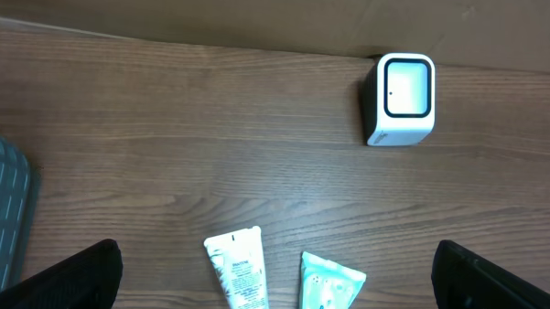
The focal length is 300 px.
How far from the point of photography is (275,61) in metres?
0.504

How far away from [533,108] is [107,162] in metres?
0.735

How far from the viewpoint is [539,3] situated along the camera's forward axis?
0.405m

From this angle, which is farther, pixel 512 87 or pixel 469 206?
pixel 512 87

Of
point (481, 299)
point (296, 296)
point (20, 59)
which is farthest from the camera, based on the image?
point (20, 59)

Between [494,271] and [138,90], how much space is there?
484 mm

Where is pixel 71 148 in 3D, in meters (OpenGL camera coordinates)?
(-0.290, 0.008, -0.418)

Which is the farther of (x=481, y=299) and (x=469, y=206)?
(x=469, y=206)

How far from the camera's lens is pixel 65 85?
44.3 cm

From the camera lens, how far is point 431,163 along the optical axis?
1.597ft

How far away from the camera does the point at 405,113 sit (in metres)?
0.425

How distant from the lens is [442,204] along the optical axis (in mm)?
469

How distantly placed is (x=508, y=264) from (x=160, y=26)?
0.655 metres

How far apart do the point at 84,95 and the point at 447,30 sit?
0.567m

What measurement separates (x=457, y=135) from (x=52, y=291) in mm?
575

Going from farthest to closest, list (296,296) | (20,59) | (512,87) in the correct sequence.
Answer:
1. (512,87)
2. (20,59)
3. (296,296)

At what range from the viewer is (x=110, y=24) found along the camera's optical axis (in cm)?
46.5

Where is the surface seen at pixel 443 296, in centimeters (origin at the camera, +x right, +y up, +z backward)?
(4.8, -4.1, -8.5)

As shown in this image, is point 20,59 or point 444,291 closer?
point 444,291

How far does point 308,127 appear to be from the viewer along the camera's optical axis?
47.6 cm

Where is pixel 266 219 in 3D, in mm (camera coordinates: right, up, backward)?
(-12, -93, -425)

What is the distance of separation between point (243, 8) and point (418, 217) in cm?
40.9

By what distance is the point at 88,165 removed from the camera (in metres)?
0.414
